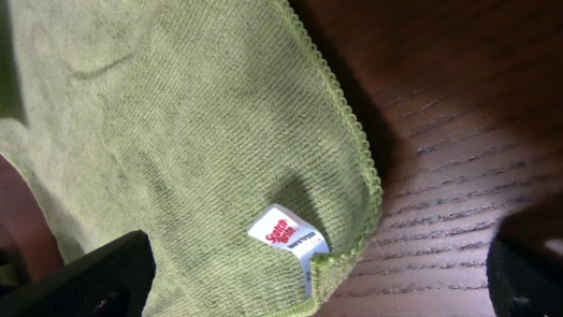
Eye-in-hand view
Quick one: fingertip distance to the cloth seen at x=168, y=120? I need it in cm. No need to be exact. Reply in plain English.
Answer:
Estimated at 10 cm.
